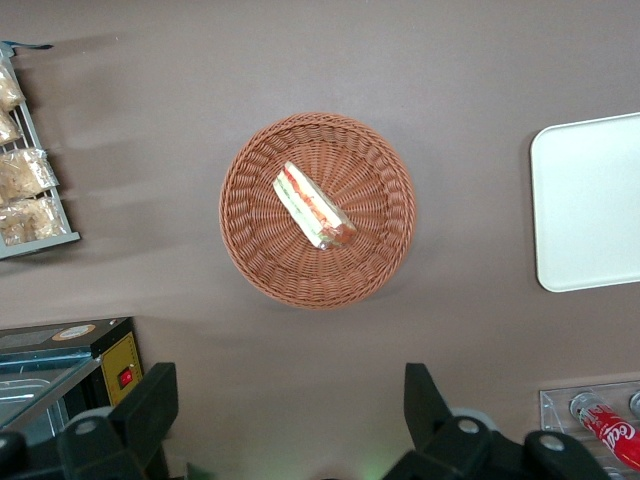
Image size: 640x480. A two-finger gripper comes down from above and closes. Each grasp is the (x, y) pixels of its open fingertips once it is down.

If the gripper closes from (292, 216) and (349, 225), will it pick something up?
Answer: No

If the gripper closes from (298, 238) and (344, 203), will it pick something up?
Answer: Yes

